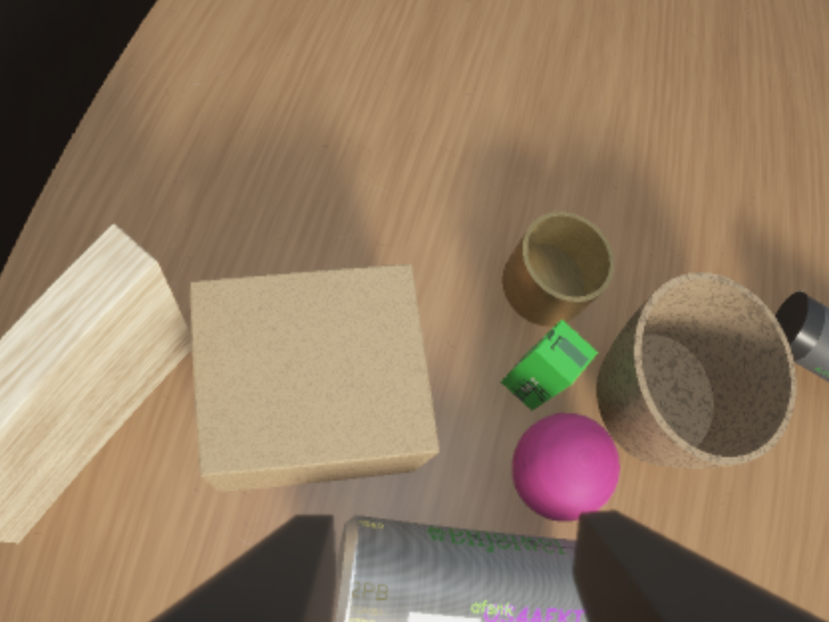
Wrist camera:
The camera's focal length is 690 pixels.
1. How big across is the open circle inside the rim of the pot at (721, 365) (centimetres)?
about 9.6 cm
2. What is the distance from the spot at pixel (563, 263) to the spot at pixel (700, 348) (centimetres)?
about 10.1 cm
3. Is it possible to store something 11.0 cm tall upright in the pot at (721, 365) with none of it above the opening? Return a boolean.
false
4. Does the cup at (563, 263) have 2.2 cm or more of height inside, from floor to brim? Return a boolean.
true
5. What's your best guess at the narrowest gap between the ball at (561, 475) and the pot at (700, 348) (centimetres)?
about 1.1 cm
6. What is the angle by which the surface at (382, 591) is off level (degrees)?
about 1°
